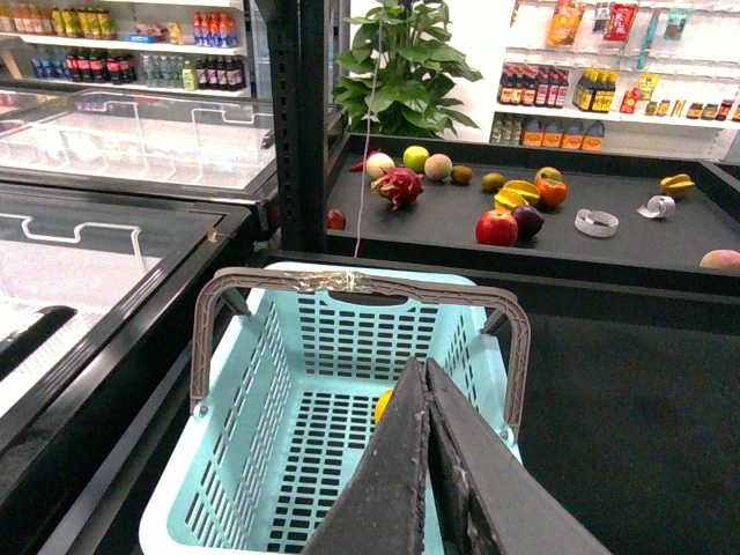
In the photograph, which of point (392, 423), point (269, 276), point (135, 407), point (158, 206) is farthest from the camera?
point (158, 206)

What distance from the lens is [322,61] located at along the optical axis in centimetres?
75.8

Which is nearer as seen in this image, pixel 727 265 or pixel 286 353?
pixel 286 353

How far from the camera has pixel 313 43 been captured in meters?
0.741

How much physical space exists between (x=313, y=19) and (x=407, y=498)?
31.51 inches

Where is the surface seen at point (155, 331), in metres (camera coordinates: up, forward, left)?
(-0.059, 0.575, 0.268)

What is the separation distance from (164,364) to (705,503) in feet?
2.347

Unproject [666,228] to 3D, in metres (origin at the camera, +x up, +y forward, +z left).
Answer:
(0.153, 1.260, -0.817)

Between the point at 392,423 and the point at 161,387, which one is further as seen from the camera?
the point at 161,387

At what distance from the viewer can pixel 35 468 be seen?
402mm

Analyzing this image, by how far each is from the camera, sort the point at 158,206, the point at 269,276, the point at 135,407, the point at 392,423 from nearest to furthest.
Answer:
the point at 392,423
the point at 269,276
the point at 135,407
the point at 158,206

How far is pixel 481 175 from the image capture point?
152.5 cm

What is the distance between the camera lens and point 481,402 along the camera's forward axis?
479mm

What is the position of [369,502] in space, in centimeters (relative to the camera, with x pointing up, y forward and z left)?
(-2.9, 6.1, 0.0)

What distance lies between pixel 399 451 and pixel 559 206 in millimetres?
1425

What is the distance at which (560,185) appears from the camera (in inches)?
51.46

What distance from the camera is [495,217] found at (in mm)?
1086

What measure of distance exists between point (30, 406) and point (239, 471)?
21.5 cm

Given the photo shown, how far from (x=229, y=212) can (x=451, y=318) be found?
0.479 metres

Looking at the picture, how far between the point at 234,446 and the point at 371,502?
0.442 m

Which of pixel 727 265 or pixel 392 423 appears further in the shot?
pixel 727 265

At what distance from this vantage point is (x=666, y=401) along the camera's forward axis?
716mm

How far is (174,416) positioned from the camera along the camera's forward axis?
1.824 ft
